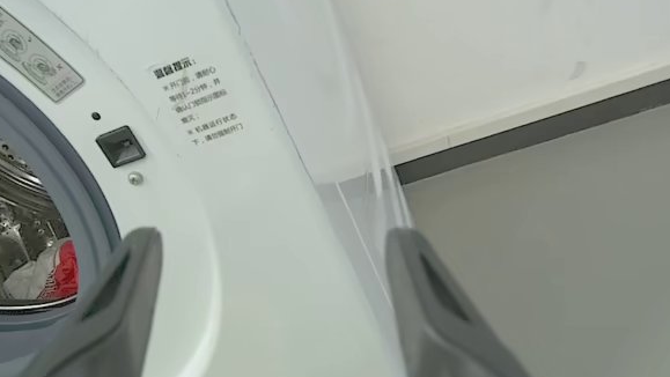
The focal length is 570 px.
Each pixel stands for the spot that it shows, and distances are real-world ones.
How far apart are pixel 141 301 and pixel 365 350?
332 millimetres

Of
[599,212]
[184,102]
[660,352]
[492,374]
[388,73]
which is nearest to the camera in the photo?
[492,374]

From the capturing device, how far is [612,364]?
25.43 inches

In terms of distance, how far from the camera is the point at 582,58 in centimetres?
91.6

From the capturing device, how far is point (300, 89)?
0.37 meters

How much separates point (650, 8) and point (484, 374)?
0.94 meters

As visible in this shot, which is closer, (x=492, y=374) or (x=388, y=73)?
(x=492, y=374)

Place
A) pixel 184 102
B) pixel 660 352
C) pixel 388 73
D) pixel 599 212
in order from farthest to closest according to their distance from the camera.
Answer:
pixel 388 73 → pixel 599 212 → pixel 660 352 → pixel 184 102

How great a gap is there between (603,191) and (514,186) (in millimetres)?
128

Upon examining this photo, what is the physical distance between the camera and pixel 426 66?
3.035 ft

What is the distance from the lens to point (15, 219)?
2.484 feet

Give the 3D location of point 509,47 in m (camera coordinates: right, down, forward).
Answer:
(0.260, -0.212, 0.909)

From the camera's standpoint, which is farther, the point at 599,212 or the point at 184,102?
the point at 599,212

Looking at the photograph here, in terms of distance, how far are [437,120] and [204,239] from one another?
0.69 m

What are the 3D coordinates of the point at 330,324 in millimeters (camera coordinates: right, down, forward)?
(-4, 92, 390)

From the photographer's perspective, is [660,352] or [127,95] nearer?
[127,95]

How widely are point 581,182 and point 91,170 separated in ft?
2.46

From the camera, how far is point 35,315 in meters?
0.52

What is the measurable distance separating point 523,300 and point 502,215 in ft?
0.57

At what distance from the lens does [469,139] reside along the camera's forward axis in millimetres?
985

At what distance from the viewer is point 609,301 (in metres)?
0.71

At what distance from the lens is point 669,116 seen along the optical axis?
936mm

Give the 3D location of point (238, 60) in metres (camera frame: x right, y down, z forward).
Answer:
(-0.048, -0.064, 0.282)
